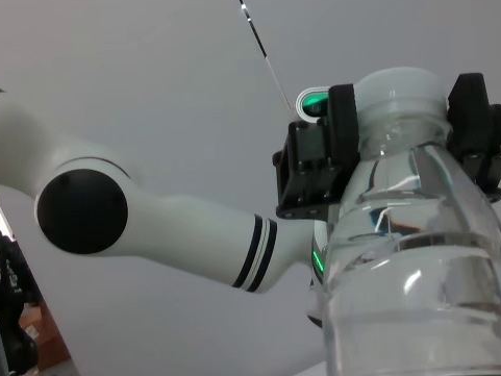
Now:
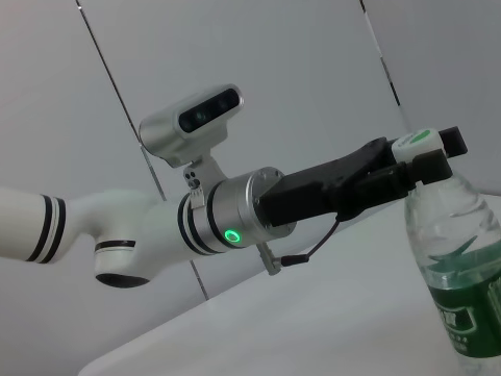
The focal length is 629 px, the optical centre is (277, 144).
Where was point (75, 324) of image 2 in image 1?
[252, 352]
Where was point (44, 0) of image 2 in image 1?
[217, 27]
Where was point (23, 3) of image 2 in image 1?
[198, 32]
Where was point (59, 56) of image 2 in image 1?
[233, 82]
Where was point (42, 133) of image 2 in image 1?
[217, 160]
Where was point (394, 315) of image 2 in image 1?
out of view
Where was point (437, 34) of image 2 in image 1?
out of view
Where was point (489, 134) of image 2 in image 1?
out of view
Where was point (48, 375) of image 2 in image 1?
out of view
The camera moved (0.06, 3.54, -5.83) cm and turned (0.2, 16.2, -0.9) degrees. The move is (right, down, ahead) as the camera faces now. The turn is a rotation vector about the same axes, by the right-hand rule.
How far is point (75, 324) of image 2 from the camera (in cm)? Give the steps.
Match in image 1: (252, 352)
Lens distortion: small
Corrected for the turn = (252, 352) rotated by (-0.2, -16.2, 0.9) degrees = (63, 364)
Disparity in y = 364 − 324 = 40 px
Pixels from centre = 364 − 144 = 220 px
Depth = (focal length × move down − pixels from centre × move ahead) ÷ disparity = (629 × 3.54 − 220 × (-5.83)) ÷ 40 = (2226.66 − (-1282.6)) ÷ 40 = 3509.26 ÷ 40 = 87.7 cm
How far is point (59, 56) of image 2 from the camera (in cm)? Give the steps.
Match in image 1: (233, 82)
Lens distortion: small
Corrected for the turn = (233, 82) rotated by (-0.2, -16.2, 0.9) degrees = (47, 78)
Disparity in y = 78 − 56 = 22 px
Pixels from centre = 78 − 144 = -66 px
Depth = (focal length × move down − pixels from centre × move ahead) ÷ disparity = (629 × 3.54 − (-66) × (-5.83)) ÷ 22 = (2226.66 − 384.78) ÷ 22 = 1841.88 ÷ 22 = 83.7 cm
